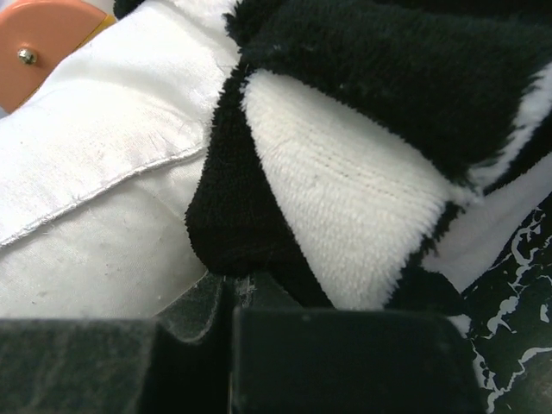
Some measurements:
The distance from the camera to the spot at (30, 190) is 11 centimeters.
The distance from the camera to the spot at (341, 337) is 3 centimeters.
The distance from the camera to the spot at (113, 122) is 12 centimeters.
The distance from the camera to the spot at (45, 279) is 11 centimeters.
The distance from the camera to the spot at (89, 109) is 12 centimeters.
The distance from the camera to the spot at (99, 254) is 11 centimeters.
